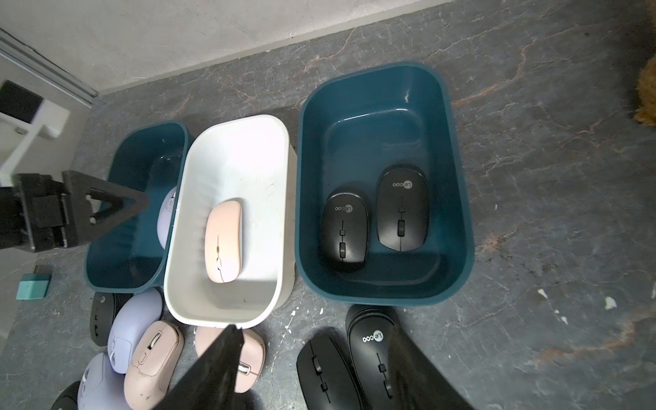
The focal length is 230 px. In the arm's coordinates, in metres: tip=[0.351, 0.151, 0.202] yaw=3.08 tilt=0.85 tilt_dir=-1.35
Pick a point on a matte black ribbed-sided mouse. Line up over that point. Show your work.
Matte black ribbed-sided mouse: pixel (344, 222)
Going straight down, the gripper lands at: (364, 309)
Offset right in the image ≈ -0.015 m
Offset up in the image ≈ 0.087 m
Image right, in the arm's axes = (cos(yaw), sin(yaw)) = (cos(3.08), sin(3.08)) = (-0.998, 0.062)
Image up, in the arm's axes = (-sin(yaw), cos(yaw)) = (-0.062, -0.998)
Move = offset right × image right + offset up × image up = -0.015 × (-0.998, 0.062) + 0.087 × (-0.062, -0.998) = (0.010, -0.088) m
New position = tip + move = (0.351, 0.151) + (0.010, -0.088) = (0.361, 0.063) m
Length of the move = √(0.010² + (-0.088)²) = 0.089 m
Already lined up (within 0.02 m)? 0.089 ≥ 0.02, so no
